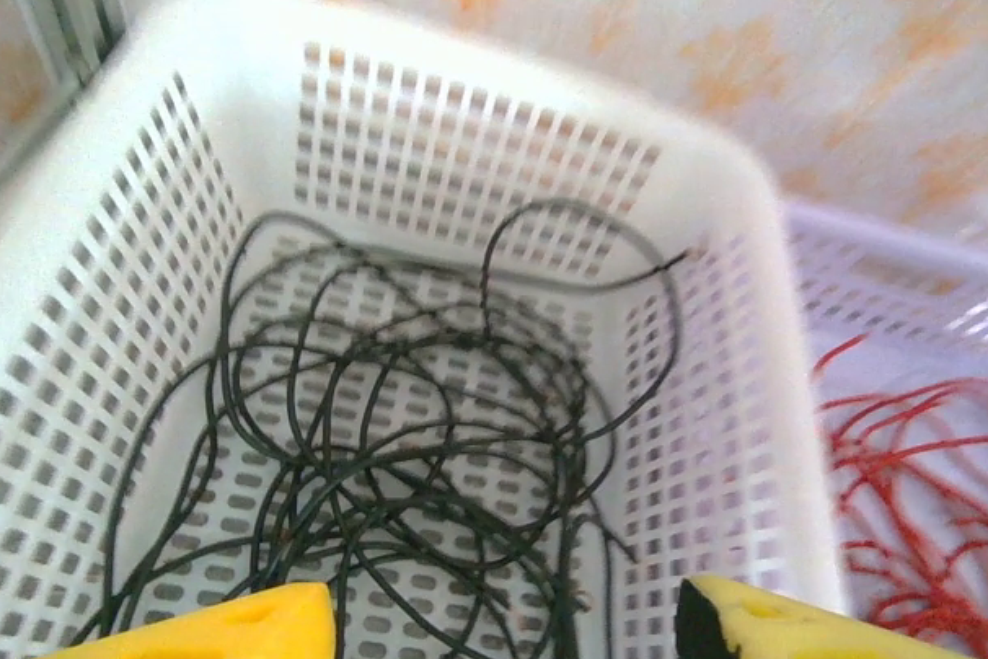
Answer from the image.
What's the lateral misalignment of the white basket near (245,103) relative to the jaws? Tell me briefly.
=> Around 11.1 cm left.
If we only count the gripper's forward direction, how far is the white basket near (245,103) from the fingertips? Tell me briefly.
=> Something like 22.6 cm.
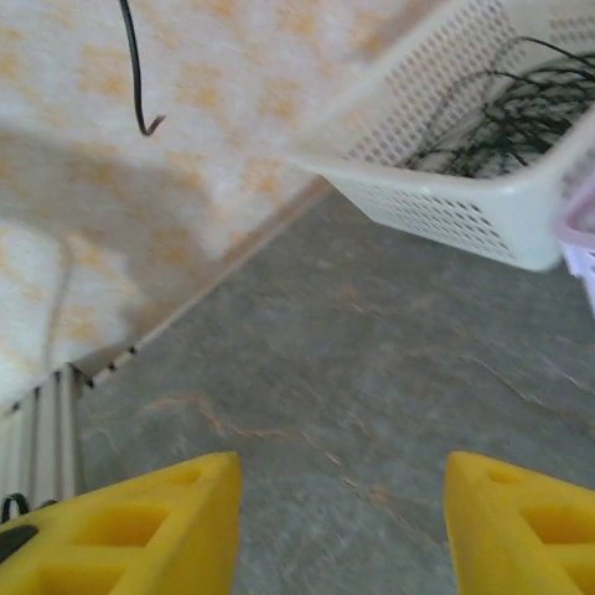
What's the lateral misalignment of the white basket near (498,217) relative to the jaws? Tell me briefly.
=> Around 8.6 cm right.
If we only count the gripper's forward direction, how far is the white basket near (498,217) from the fingertips? Tell me briefly.
=> Something like 18.9 cm.
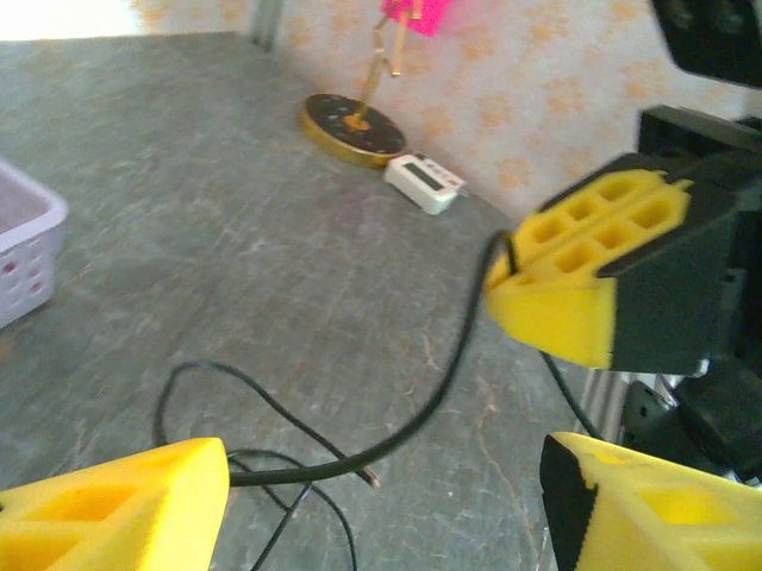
What's the lateral misalignment of the white basket near (32,214) relative to the jaws? Tell me briefly.
=> Around 21.1 cm left.
If we only count the gripper's forward direction, how far is the white basket near (32,214) from the fingertips? Tell me briefly.
=> Something like 19.9 cm.
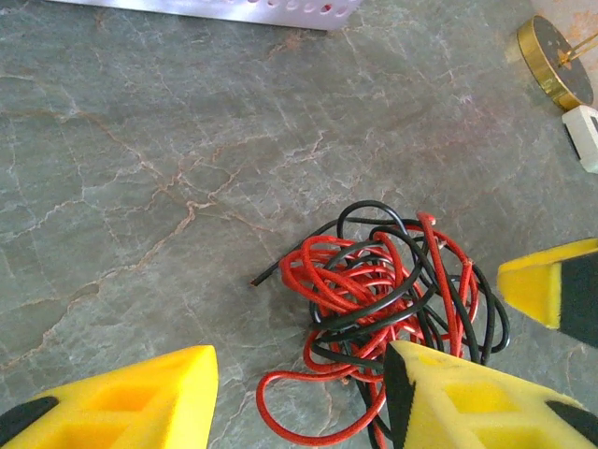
What's the lateral misalignment of the white basket near (319,14) relative to the jaws? Tell me briefly.
=> Around 1.2 cm right.
If we only count the gripper's forward direction, how far is the white basket near (319,14) from the fingertips? Tell me briefly.
=> Something like 22.2 cm.
